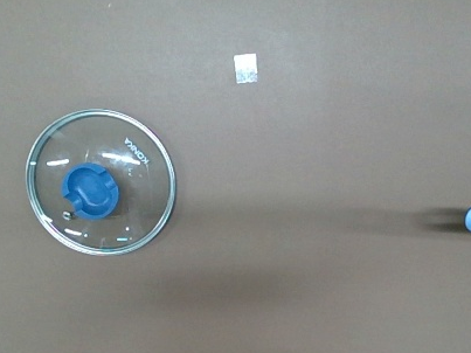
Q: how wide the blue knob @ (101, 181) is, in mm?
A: I'd estimate 54 mm.
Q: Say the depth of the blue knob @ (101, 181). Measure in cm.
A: I'd say 51 cm.
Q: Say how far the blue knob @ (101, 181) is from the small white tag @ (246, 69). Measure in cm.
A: ~21 cm
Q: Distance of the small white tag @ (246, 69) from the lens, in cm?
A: 52 cm from the camera.
